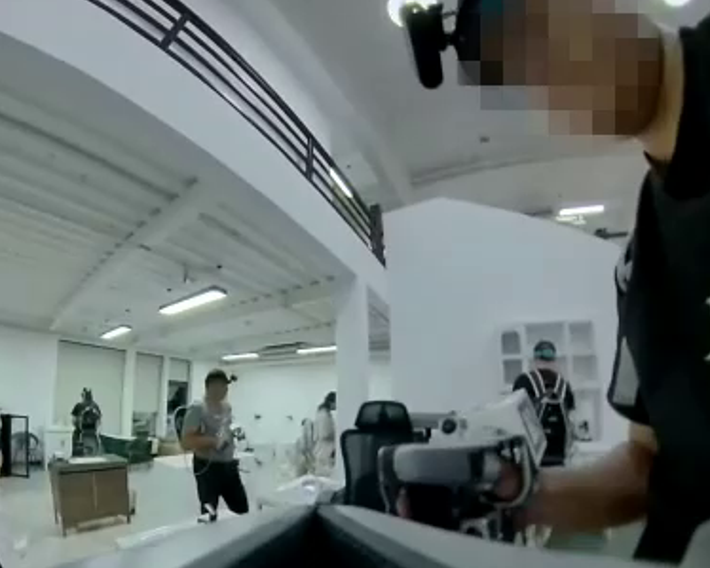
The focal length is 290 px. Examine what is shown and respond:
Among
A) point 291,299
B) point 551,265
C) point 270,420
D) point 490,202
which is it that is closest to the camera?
point 551,265

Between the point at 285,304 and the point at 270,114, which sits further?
the point at 285,304

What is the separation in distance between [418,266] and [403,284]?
0.27 m

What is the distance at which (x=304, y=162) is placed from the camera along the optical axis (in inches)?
105.57

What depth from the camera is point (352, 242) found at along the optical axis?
2810 millimetres

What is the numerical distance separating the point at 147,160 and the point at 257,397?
573.2 cm

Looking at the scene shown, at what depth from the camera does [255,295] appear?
3765mm

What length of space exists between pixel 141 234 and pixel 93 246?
0.70 m

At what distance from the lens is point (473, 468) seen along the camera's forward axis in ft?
0.59

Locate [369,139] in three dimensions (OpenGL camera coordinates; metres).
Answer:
(0.253, 2.205, -4.439)

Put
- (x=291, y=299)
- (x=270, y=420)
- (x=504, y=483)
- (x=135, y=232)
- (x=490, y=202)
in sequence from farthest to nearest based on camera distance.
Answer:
1. (x=490, y=202)
2. (x=270, y=420)
3. (x=291, y=299)
4. (x=135, y=232)
5. (x=504, y=483)

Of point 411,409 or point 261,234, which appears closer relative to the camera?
point 261,234

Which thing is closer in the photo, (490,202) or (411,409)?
(411,409)

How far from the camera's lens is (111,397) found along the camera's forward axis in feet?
13.37

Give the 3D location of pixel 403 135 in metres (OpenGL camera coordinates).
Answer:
(0.911, 2.711, -5.308)

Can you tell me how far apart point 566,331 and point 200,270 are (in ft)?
12.47

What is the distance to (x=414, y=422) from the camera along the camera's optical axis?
171.5 centimetres

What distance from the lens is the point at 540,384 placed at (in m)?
1.88

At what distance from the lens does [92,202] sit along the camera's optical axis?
1.68 metres

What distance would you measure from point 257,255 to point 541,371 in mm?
2678

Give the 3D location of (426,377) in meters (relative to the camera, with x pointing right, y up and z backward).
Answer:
(0.796, -0.976, -3.005)

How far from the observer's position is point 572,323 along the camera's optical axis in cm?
254.0

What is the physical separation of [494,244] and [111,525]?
208.40 inches
